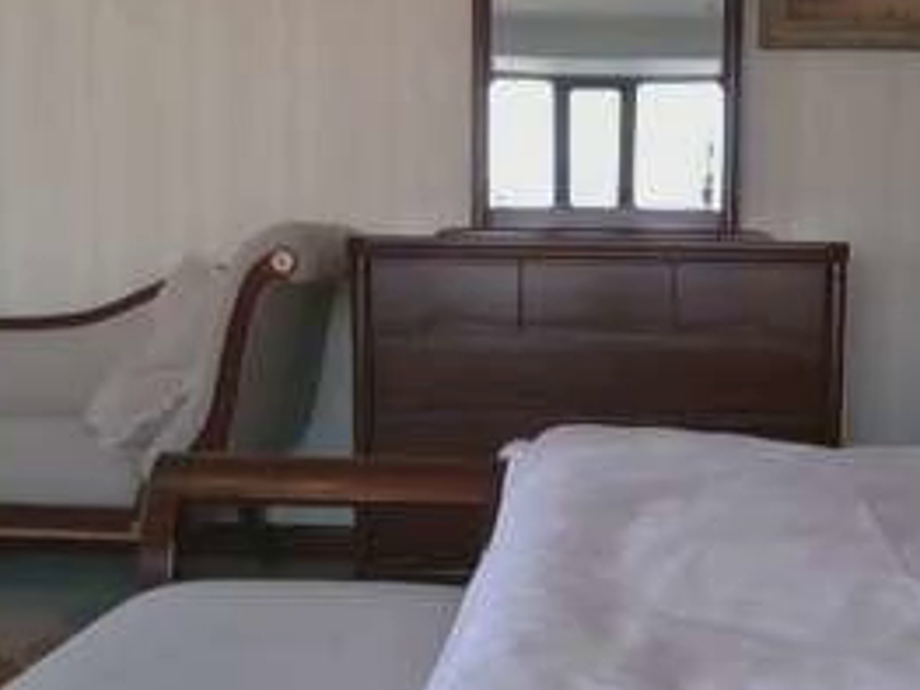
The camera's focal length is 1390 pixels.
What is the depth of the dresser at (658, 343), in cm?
325.2
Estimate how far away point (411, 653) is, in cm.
141.5
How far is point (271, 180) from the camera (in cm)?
367.1
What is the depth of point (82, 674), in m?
1.328
